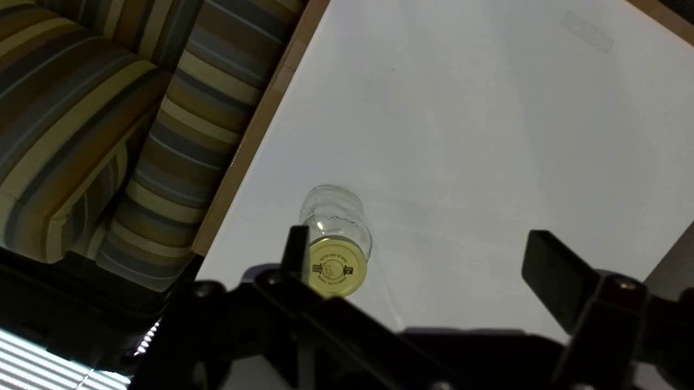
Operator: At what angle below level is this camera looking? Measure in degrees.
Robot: 72
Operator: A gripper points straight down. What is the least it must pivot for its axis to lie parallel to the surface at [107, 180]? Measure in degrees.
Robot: 4
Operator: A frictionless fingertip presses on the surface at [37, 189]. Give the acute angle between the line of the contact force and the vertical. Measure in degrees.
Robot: 44
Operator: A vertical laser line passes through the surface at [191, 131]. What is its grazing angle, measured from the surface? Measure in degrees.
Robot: 89
